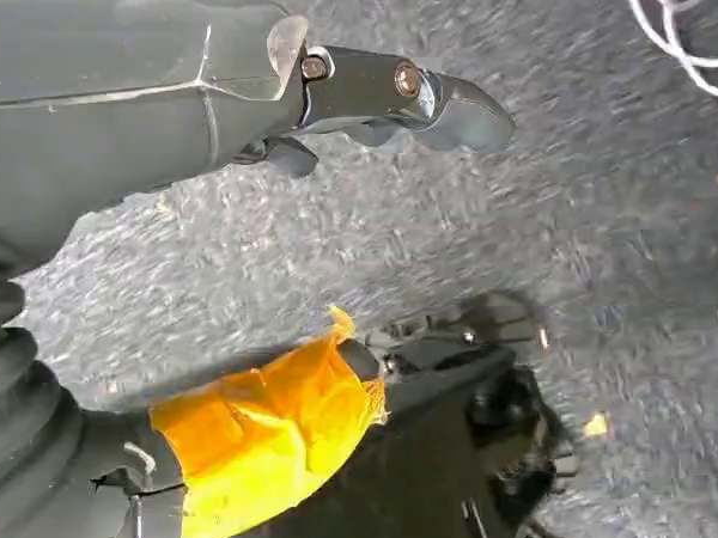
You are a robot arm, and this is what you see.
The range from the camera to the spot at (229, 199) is 793mm.
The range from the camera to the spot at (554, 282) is 638mm.
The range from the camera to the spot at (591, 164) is 614mm.
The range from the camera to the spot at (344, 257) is 738mm.
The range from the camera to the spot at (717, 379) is 581mm.
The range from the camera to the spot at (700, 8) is 562mm.
